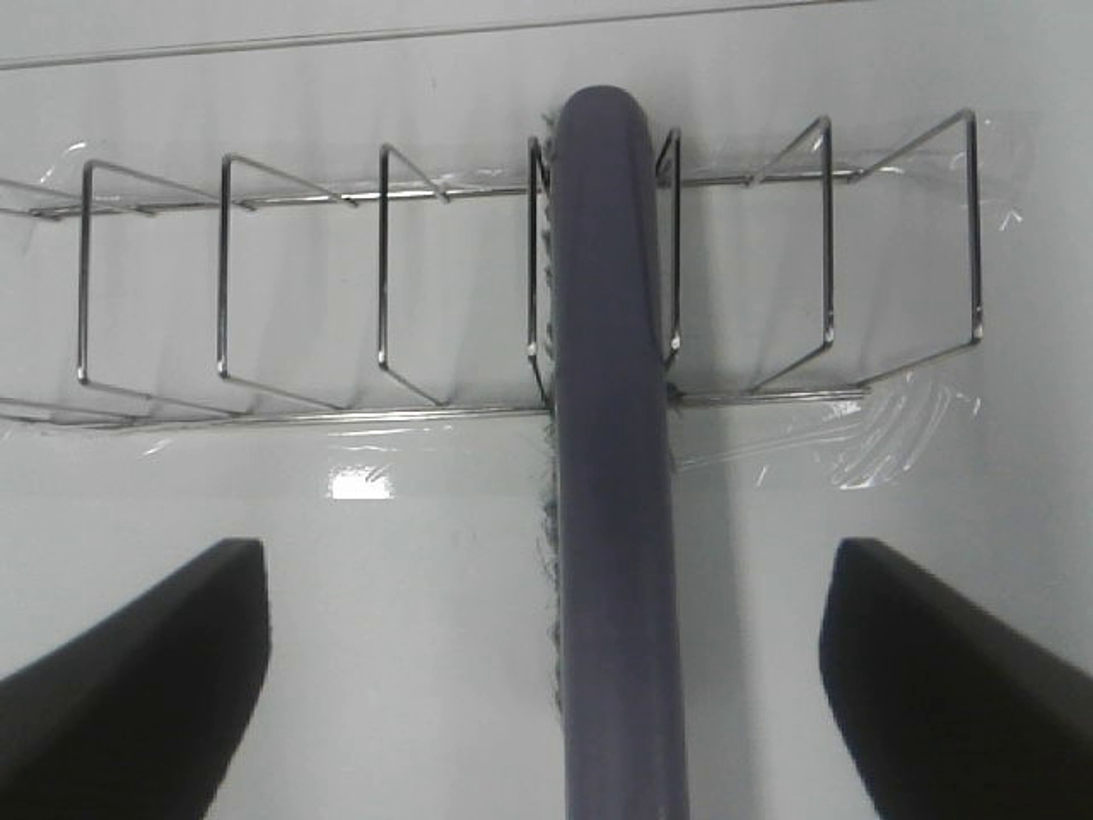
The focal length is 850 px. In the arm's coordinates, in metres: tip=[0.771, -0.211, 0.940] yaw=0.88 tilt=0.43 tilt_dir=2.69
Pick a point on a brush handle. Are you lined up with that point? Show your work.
Brush handle: at (619, 515)
Going straight down, the gripper lands at: (579, 518)
Gap right in the image ≈ 0.011 m
Gap up in the image ≈ 0.001 m
Image right, in the arm's axes = (cos(yaw), sin(yaw)) = (cos(0.88), sin(0.88)) = (0.637, 0.771)
Image up, in the arm's axes = (-sin(yaw), cos(yaw)) = (-0.771, 0.637)
Move = gap right · image right + gap up · image up = 0.011 · (0.637, 0.771) + 0.001 · (-0.771, 0.637) = (0.006, 0.009) m
Goal = tip + move = (0.771, -0.211) + (0.006, 0.009) = (0.777, -0.202) m
Distance to move = √(0.006² + 0.009²) = 0.011 m
Lined up (within 0.02 m)? 0.011 < 0.02, so yes
